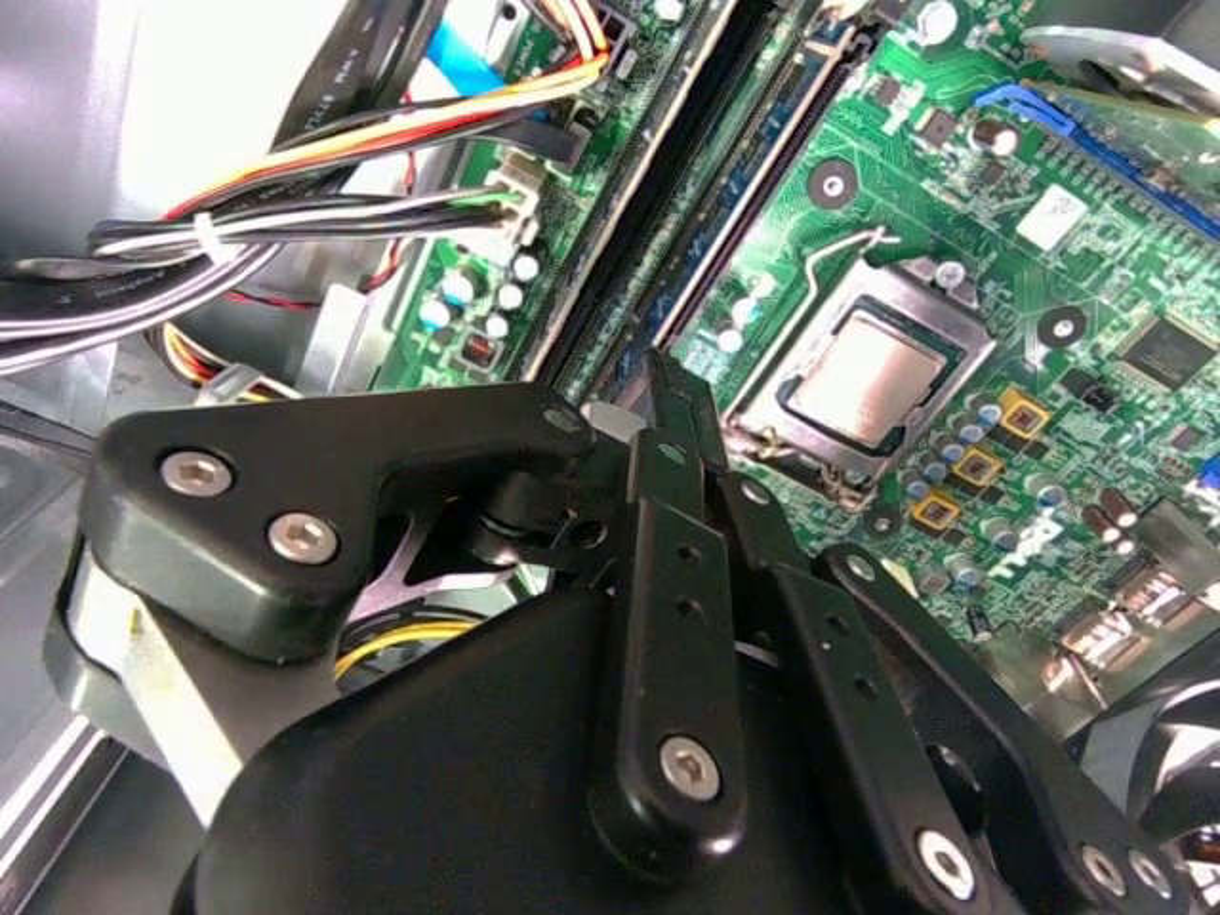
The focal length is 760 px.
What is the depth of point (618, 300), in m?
0.20
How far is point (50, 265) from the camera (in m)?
0.14
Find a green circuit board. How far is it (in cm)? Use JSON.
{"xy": [1108, 256], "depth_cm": 18.9}
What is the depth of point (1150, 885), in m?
0.08
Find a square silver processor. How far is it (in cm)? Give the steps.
Location: (845, 380)
Edges: (797, 450), (933, 286)
Size in the image = √((933 - 797)² + (450 - 286)²) = 213 px
Real size ≈ 5.7 cm
Depth = focal length · real size / size in the image = 760 · 5.7 / 213 = 20.3 cm
